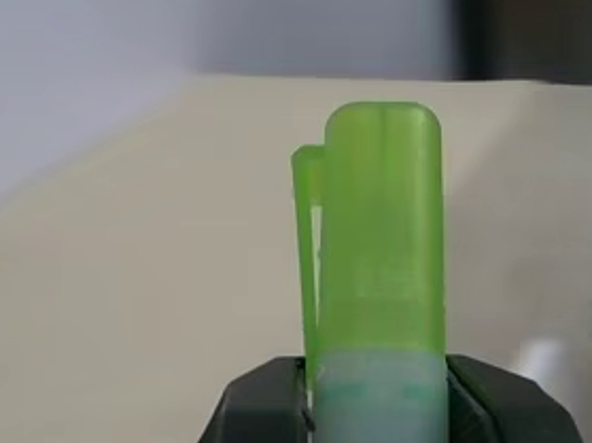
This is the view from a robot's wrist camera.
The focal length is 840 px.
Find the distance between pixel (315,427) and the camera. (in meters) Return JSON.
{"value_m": 0.086}

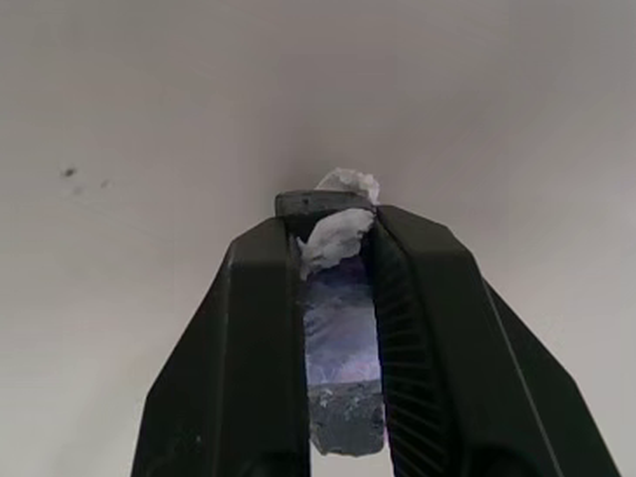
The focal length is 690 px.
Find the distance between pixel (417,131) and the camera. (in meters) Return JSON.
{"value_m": 0.114}

